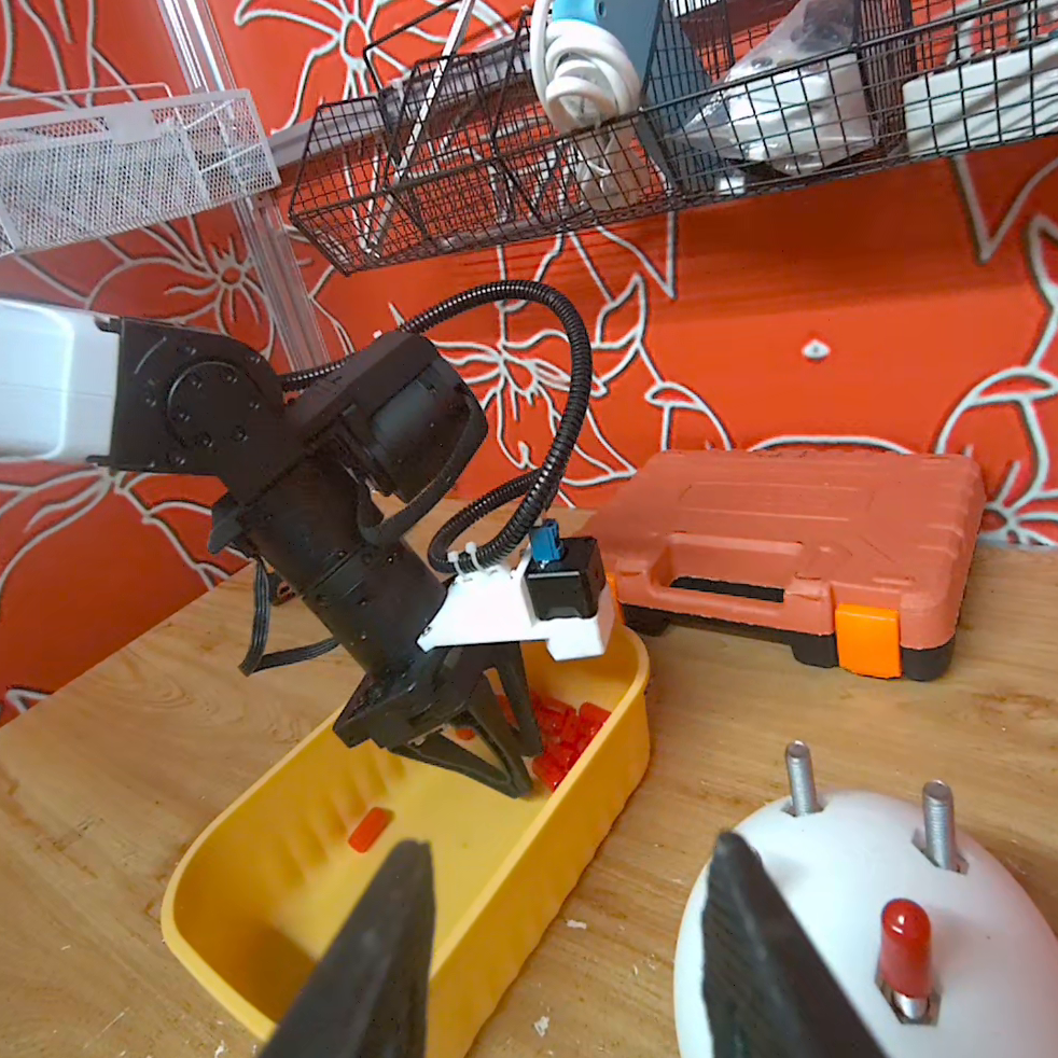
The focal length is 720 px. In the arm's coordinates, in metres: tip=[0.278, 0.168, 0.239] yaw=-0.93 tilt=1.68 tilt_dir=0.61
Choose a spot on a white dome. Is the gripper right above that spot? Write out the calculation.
White dome: at (1016, 952)
Where the gripper would land: below the image
Error right in the image ≈ 0.092 m
Error up in the image ≈ 0.066 m
Image right, in the arm's axes = (cos(yaw), sin(yaw)) = (cos(-0.93), sin(-0.93)) = (0.598, -0.802)
Image up, in the arm's axes = (-sin(yaw), cos(yaw)) = (0.802, 0.598)
Move = error right · image right + error up · image up = 0.092 · (0.598, -0.802) + 0.066 · (0.802, 0.598) = (0.108, -0.034) m
Goal = tip + move = (0.278, 0.168) + (0.108, -0.034) = (0.386, 0.134) m
Distance to move = √(0.108² + (-0.034)²) = 0.113 m
Lined up (within 0.02 m)? 0.113 ≥ 0.02, so no
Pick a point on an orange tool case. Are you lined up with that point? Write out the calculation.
Orange tool case: at (792, 530)
Where the gripper would land: below the image
Error right in the image ≈ 0.117 m
Error up in the image ≈ 0.382 m
Image right, in the arm's axes = (cos(yaw), sin(yaw)) = (cos(-0.93), sin(-0.93)) = (0.598, -0.802)
Image up, in the arm's axes = (-sin(yaw), cos(yaw)) = (0.802, 0.598)
Move = error right · image right + error up · image up = 0.117 · (0.598, -0.802) + 0.382 · (0.802, 0.598) = (0.376, 0.135) m
Goal = tip + move = (0.278, 0.168) + (0.376, 0.135) = (0.654, 0.303) m
Distance to move = √(0.376² + 0.135²) = 0.400 m
Lined up (within 0.02 m)? 0.400 ≥ 0.02, so no
